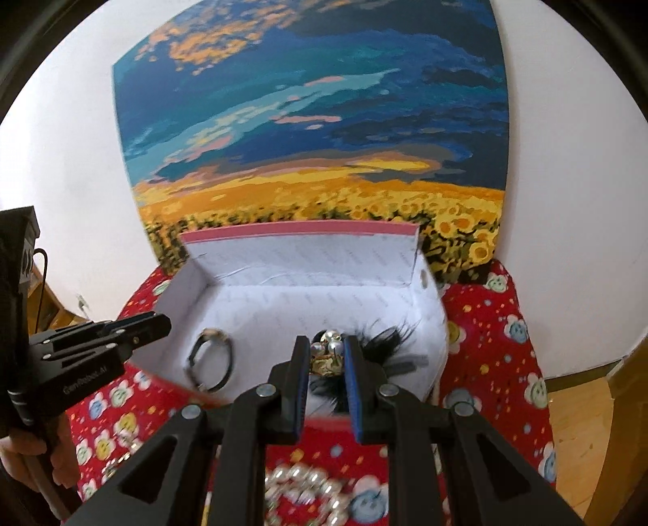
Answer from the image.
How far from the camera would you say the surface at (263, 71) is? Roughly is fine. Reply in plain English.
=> The z-distance from the camera to the surface at (263, 71) is 7 inches.
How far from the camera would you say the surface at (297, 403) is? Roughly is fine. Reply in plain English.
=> The z-distance from the camera to the surface at (297, 403) is 3 inches.
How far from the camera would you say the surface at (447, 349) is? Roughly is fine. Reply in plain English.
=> The z-distance from the camera to the surface at (447, 349) is 6 inches.
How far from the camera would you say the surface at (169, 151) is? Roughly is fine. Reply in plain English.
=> The z-distance from the camera to the surface at (169, 151) is 9 inches.
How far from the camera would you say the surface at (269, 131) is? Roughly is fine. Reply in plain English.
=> The z-distance from the camera to the surface at (269, 131) is 8 inches.
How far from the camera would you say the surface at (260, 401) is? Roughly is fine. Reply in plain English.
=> The z-distance from the camera to the surface at (260, 401) is 3 inches.
